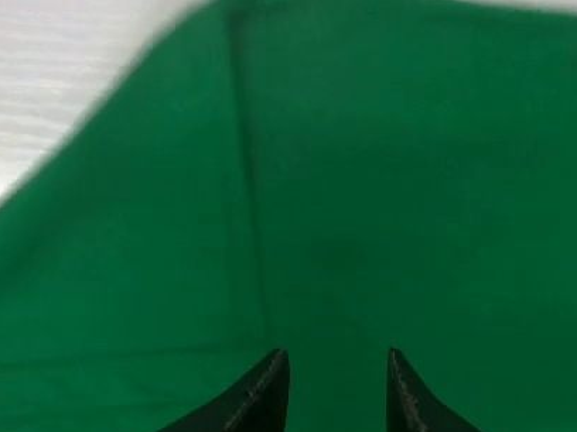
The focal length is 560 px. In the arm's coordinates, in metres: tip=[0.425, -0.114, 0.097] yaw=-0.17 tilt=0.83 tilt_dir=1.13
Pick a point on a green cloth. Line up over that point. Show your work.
Green cloth: pixel (338, 171)
Where the gripper would land: (287, 320)
Error right in the image ≈ 0.021 m
Error up in the image ≈ 0.060 m
Image right, in the arm's axes = (cos(yaw), sin(yaw)) = (cos(-0.17), sin(-0.17)) = (0.986, -0.169)
Image up, in the arm's axes = (-sin(yaw), cos(yaw)) = (0.169, 0.986)
Move = error right · image right + error up · image up = 0.021 · (0.986, -0.169) + 0.060 · (0.169, 0.986) = (0.031, 0.056) m
New position = tip + move = (0.425, -0.114) + (0.031, 0.056) = (0.456, -0.058) m
Length of the move = √(0.031² + 0.056²) = 0.064 m
Lined up before the move (within 0.02 m)? 0.064 ≥ 0.02, so no
